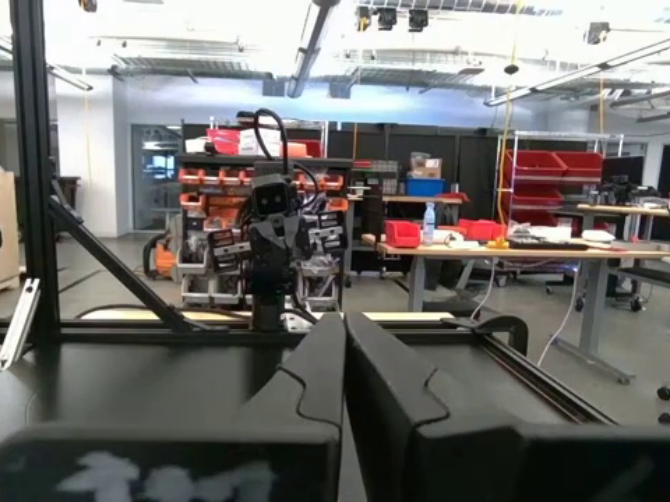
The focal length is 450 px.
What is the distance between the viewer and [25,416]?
0.468 m

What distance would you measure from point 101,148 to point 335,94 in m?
2.613

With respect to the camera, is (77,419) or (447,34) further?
(447,34)

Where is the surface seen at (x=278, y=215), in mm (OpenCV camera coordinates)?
(-77, -48, 600)

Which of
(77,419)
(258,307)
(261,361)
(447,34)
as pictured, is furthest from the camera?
(447,34)

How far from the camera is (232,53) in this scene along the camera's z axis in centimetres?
454.1

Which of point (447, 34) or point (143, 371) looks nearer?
point (143, 371)

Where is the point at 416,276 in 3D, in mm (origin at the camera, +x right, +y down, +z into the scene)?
(441, 142, 2541)

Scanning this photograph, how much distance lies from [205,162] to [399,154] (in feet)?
7.038

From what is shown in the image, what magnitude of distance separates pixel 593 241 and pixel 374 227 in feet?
4.189

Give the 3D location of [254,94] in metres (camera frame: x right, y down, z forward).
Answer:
(-0.893, -1.725, 4.895)

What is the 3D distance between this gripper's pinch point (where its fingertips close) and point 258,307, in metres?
0.649

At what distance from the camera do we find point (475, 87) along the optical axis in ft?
16.530

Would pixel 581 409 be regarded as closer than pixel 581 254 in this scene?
Yes

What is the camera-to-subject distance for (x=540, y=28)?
14.035 ft

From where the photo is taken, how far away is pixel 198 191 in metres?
2.249

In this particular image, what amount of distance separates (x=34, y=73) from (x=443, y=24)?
433.3 centimetres

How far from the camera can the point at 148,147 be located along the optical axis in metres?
4.799

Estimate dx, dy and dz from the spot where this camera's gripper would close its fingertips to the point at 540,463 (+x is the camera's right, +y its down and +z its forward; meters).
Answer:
(0.015, -0.002, -0.073)

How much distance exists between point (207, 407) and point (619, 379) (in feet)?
8.478

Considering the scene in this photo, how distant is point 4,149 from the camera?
4.295 m

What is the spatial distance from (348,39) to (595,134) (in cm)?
292.9

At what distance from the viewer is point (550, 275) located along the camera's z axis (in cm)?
433.9

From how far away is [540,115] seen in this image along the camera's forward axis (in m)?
5.136

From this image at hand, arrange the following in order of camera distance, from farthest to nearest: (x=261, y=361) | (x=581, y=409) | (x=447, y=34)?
(x=447, y=34), (x=261, y=361), (x=581, y=409)

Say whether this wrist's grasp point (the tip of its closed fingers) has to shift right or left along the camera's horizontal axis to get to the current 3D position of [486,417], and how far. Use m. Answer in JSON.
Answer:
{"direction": "right", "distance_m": 0.018}

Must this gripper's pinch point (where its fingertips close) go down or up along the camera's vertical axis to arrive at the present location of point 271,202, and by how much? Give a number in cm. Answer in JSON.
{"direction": "up", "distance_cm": 8.3}
